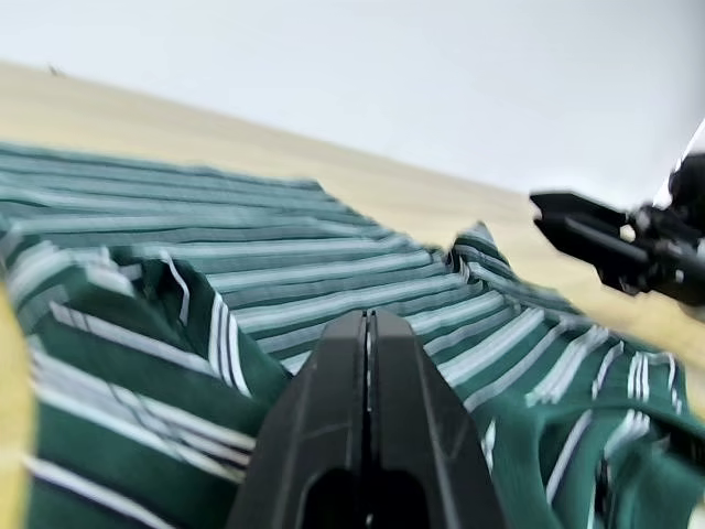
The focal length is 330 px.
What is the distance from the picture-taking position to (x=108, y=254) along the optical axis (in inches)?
6.93

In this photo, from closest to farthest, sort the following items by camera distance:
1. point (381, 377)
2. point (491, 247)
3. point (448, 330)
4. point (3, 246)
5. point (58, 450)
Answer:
point (381, 377), point (58, 450), point (3, 246), point (448, 330), point (491, 247)

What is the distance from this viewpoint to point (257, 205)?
316 millimetres

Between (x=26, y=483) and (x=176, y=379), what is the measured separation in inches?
1.89

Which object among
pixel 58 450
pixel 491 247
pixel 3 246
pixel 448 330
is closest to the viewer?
pixel 58 450

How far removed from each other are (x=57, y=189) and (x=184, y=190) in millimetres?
89

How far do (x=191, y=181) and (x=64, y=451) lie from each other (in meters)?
0.28

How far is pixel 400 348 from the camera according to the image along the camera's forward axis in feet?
0.23

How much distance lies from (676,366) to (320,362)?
13.01 inches

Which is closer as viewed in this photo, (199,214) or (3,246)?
(3,246)

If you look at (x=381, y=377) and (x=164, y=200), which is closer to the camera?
(x=381, y=377)

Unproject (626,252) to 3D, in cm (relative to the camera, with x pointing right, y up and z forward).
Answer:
(19.7, 2.5, 24.5)

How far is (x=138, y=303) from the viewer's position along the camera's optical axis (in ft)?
0.48

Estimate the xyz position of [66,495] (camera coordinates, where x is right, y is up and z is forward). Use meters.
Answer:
(-0.075, -0.054, 0.085)

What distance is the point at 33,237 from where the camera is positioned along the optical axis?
169 millimetres

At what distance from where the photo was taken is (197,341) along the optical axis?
14.4cm

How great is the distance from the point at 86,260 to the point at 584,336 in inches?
13.64

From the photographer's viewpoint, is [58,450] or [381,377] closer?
[381,377]

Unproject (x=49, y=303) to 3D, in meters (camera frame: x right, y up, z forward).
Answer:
(-0.125, -0.007, 0.135)

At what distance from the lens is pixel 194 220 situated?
0.24 metres

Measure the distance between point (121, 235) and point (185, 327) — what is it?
93 mm

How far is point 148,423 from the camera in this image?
10.9 cm

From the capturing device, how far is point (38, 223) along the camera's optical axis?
0.590 ft
